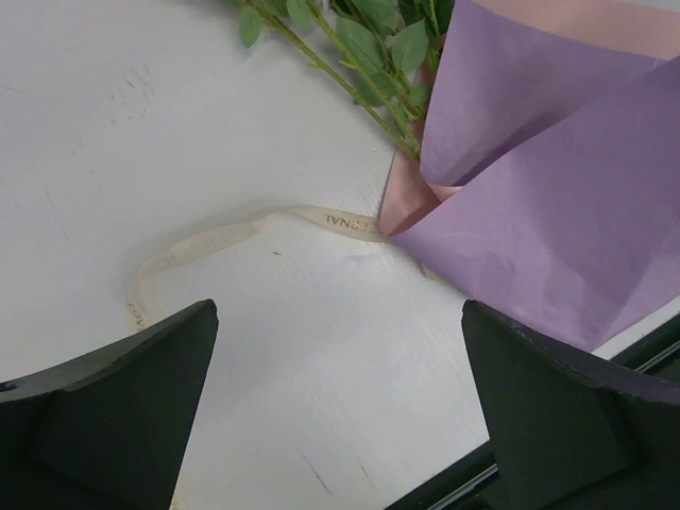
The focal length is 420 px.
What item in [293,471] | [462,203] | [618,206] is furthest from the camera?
[293,471]

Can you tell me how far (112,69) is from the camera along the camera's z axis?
37.3 cm

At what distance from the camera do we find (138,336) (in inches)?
4.20

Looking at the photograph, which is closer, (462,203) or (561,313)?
(462,203)

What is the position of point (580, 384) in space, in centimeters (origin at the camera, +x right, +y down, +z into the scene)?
(4.3, 2.2, 7.5)

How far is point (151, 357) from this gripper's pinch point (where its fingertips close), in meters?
0.07

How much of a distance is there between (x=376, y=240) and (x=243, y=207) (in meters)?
0.13

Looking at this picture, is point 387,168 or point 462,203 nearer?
point 462,203

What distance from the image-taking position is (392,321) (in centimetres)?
40.2

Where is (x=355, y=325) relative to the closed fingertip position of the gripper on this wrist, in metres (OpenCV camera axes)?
(0.014, 0.044, 0.251)

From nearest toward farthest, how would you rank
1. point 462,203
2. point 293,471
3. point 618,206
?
point 462,203 < point 618,206 < point 293,471

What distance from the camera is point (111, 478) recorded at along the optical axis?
82mm

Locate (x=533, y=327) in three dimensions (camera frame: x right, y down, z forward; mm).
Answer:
(182, 63, 395)

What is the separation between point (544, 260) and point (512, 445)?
0.28 meters

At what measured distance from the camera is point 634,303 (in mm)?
375

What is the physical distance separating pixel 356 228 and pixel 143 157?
0.675ft

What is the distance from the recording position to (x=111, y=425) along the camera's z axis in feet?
0.27

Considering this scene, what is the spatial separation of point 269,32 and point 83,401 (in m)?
0.39

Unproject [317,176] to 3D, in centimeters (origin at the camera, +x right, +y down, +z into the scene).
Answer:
(-2.4, -7.9, 39.1)

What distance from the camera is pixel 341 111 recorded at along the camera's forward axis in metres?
0.39

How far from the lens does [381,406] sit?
0.41 metres

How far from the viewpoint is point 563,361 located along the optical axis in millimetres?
88

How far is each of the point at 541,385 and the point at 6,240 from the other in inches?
17.80

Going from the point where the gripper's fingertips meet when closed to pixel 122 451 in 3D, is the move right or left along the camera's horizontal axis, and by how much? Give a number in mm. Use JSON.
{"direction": "left", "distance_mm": 45}

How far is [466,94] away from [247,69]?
20.4 centimetres

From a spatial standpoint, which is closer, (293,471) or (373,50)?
(373,50)

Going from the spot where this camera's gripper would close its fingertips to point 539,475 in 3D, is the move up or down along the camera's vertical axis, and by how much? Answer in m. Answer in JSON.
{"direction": "down", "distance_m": 0.030}
